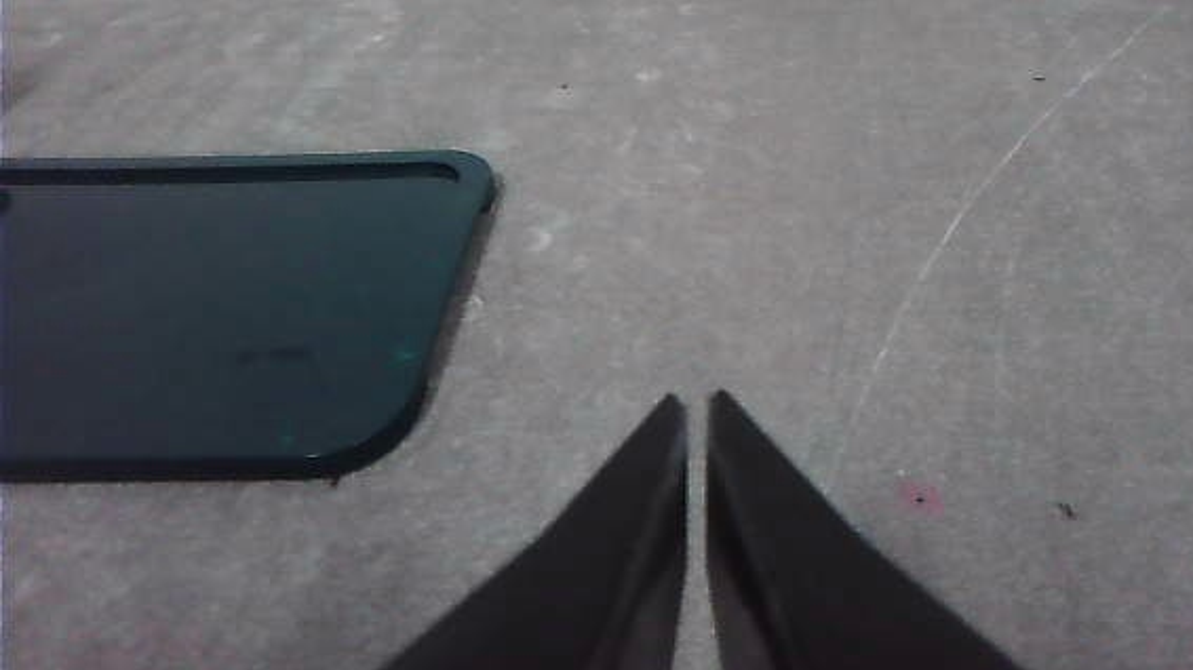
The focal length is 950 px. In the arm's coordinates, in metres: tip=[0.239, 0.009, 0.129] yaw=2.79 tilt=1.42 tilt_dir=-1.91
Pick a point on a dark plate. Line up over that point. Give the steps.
Dark plate: at (213, 314)
Going straight down, the gripper lands: below the image
Error right in the image ≈ -0.167 m
Error up in the image ≈ 0.162 m
Image right, in the arm's axes = (cos(yaw), sin(yaw)) = (cos(2.79), sin(2.79)) = (-0.939, 0.344)
Image up, in the arm's axes = (-sin(yaw), cos(yaw)) = (-0.344, -0.939)
Move = error right × image right + error up × image up = -0.167 × (-0.939, 0.344) + 0.162 × (-0.344, -0.939) = (0.101, -0.210) m
New position = tip + move = (0.239, 0.009) + (0.101, -0.210) = (0.340, -0.201) m
Length of the move = √(0.101² + (-0.210)²) = 0.233 m
Lined up before moving (within 0.02 m)? 0.233 ≥ 0.02, so no
